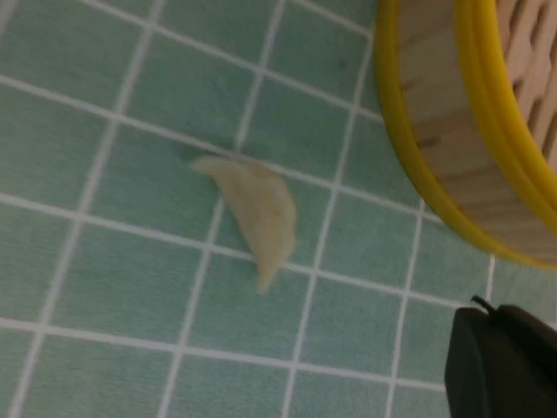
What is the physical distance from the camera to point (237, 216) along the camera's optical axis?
0.214 metres

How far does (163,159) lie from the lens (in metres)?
0.205

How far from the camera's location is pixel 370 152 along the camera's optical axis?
0.245 meters

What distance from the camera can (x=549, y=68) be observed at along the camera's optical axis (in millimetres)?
250

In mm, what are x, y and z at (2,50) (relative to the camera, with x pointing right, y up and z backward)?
(-97, 56, -188)

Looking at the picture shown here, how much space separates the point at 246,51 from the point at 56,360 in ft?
0.468

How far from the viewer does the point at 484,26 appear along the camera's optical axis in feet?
0.638

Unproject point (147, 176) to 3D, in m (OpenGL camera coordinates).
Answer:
(-0.050, 0.012, -0.201)

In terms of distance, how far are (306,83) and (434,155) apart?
65 mm

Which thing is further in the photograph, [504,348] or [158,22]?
[158,22]

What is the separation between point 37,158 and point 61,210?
0.020 metres

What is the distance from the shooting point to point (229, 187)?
214mm

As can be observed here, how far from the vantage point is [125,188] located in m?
0.197

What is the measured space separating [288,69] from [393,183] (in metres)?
0.072

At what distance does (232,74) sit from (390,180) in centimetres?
8.8

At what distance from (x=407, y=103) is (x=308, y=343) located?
112 millimetres

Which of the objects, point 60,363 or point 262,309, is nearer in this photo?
point 60,363

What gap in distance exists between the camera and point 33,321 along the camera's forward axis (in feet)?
0.587

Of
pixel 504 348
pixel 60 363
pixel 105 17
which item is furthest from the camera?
pixel 105 17

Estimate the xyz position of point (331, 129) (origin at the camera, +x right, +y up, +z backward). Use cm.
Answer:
(2.4, 3.6, -23.8)

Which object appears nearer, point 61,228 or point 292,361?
point 61,228

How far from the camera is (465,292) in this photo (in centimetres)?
25.6

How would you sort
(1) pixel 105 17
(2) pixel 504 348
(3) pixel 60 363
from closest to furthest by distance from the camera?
(2) pixel 504 348 < (3) pixel 60 363 < (1) pixel 105 17
